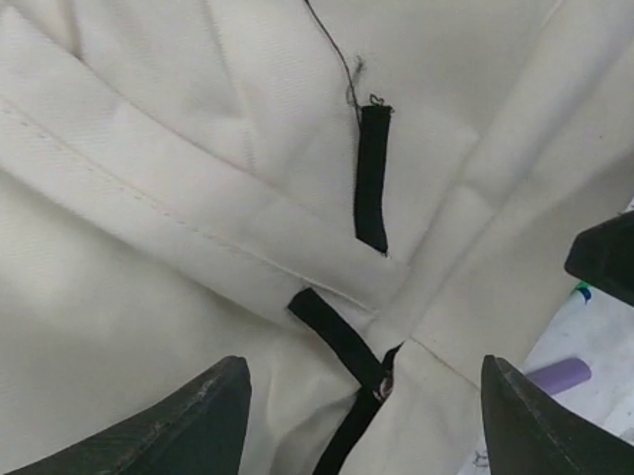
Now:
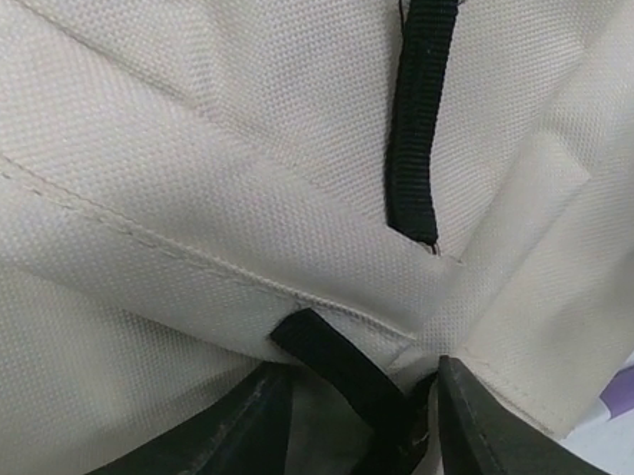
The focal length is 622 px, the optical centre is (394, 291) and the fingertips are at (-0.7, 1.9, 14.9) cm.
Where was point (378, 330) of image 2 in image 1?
[355, 307]
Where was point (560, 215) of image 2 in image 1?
[478, 238]
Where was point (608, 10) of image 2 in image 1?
[492, 114]
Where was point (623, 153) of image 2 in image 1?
[516, 197]
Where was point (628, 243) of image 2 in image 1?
[526, 259]
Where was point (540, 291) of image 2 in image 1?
[466, 291]
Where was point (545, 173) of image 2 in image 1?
[464, 211]
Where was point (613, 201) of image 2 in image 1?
[513, 229]
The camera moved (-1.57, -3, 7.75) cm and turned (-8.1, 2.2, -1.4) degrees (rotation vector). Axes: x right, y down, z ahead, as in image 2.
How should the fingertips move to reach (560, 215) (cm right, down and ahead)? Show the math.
Same point in image 1: (478, 238)
Lens distortion: small
Corrected for the turn = (478, 238) rotated by (8.1, -2.2, 1.4) degrees = (458, 150)
Disparity in x = 458 - 560 = -102 px
Pixels from centre = 458 - 394 = 64 px
Depth = (focal length · move right - pixels from centre · move ahead) / disparity = (622 · (-1.57) - 64 · 7.75) / (-102) = (-976.54 - 496) / (-102) = -1472.54 / (-102) = 14.4 cm
Right of the camera = (x - centre x) · depth / focal length = (560 - 394) · 14.4 / 622 = 3.8 cm
Down from the camera = (y - centre y) · depth / focal length = (215 - 291) · 14.4 / 622 = -1.8 cm
Offset = (right, down, depth) - fingertips = (3.8, -1.8, 14.4) - (-0.7, 1.9, 14.9) = (4.5, -3.7, -0.5) cm
Is that point where the fingertips would close? no
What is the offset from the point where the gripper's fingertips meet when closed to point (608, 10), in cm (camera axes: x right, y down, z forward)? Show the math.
Same point in image 1: (492, 114)
Lens distortion: small
Corrected for the turn = (492, 114) rotated by (8.1, -2.2, 1.4) degrees = (478, 18)
Disparity in x = 478 - 608 = -130 px
Pixels from centre = 478 - 394 = 84 px
Depth = (focal length · move right - pixels from centre · move ahead) / disparity = (622 · (-1.57) - 84 · 7.75) / (-130) = (-976.54 - 651) / (-130) = -1627.54 / (-130) = 12.5 cm
Right of the camera = (x - centre x) · depth / focal length = (608 - 394) · 12.5 / 622 = 4.3 cm
Down from the camera = (y - centre y) · depth / focal length = (10 - 291) · 12.5 / 622 = -5.6 cm
Offset = (right, down, depth) - fingertips = (4.3, -5.6, 12.5) - (-0.7, 1.9, 14.9) = (5.0, -7.5, -2.4) cm
Is that point where the fingertips would close? no
